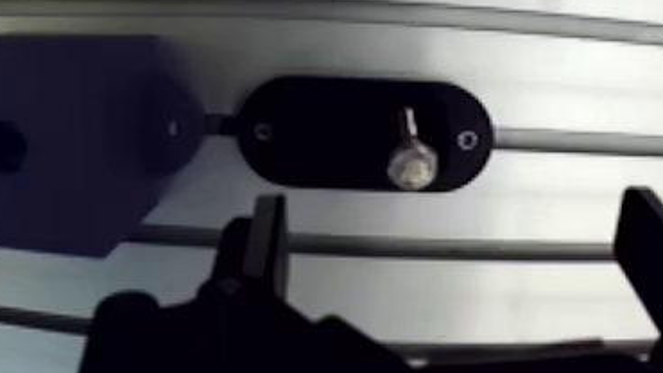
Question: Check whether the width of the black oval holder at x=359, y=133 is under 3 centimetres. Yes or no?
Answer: no

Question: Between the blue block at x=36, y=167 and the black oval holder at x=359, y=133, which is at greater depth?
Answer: the black oval holder

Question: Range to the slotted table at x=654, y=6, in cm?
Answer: about 27.7 centimetres

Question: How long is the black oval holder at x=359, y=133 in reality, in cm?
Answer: about 10.9 centimetres

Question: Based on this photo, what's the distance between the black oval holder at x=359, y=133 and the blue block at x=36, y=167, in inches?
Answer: about 4.9 inches

